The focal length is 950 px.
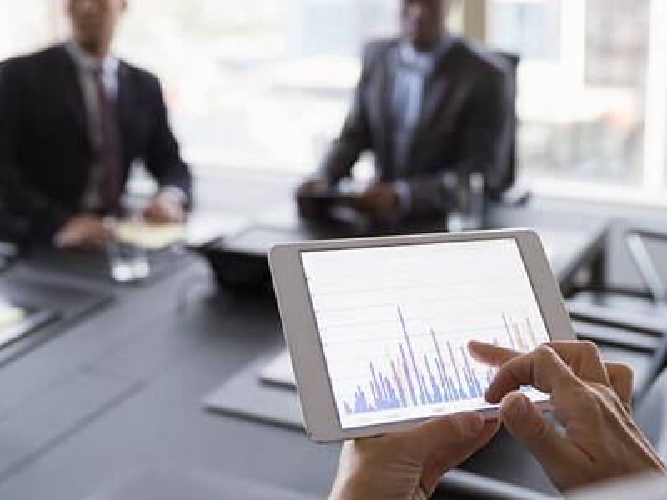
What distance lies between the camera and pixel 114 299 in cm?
210

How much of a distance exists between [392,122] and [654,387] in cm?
171

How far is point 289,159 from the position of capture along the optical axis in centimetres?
436

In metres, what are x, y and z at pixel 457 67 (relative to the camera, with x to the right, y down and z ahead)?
(0.39, -0.58, 2.95)

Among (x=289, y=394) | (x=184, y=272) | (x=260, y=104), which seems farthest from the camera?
(x=260, y=104)

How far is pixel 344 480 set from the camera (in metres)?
0.94

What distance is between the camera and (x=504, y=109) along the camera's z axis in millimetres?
2880

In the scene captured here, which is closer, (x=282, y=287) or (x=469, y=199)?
(x=282, y=287)

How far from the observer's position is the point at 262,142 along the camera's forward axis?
4.40 meters

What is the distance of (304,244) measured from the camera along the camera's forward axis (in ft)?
3.57

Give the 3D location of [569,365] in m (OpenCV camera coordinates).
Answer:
(0.24, 0.12, 0.94)

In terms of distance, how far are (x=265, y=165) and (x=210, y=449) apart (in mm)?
2982

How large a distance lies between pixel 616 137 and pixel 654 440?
8.13ft

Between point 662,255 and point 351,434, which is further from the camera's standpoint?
point 662,255

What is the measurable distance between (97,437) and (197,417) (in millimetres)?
159

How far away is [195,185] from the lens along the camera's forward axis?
375 centimetres

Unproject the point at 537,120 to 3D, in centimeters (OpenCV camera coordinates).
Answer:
(83, -53, 380)

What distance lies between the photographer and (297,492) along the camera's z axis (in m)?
1.37

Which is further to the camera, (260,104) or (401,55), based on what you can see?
(260,104)

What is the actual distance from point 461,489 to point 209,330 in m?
0.67

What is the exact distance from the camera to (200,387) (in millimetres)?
1697

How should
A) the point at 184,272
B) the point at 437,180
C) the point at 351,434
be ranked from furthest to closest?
1. the point at 437,180
2. the point at 184,272
3. the point at 351,434

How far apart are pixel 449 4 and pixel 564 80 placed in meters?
0.93
